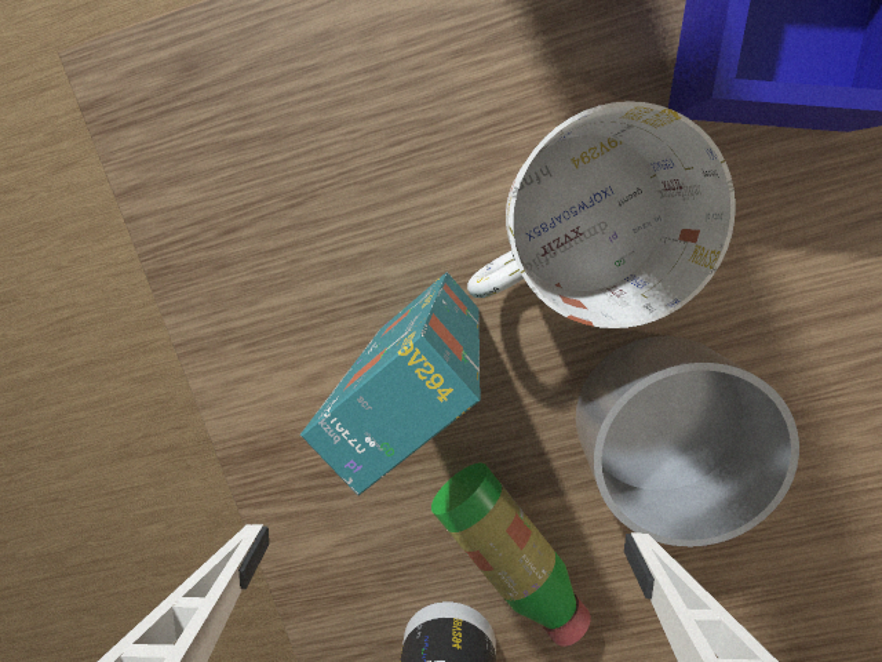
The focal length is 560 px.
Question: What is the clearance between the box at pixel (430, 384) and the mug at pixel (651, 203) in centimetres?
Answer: About 0.7 cm

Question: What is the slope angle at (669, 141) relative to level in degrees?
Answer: About 88 degrees

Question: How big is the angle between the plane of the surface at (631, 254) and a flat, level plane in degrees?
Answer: About 0 degrees

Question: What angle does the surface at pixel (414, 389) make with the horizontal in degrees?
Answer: About 0 degrees

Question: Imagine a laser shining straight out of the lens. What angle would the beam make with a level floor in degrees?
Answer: About 76 degrees

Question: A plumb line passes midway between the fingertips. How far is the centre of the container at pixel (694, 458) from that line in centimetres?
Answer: About 13.1 cm

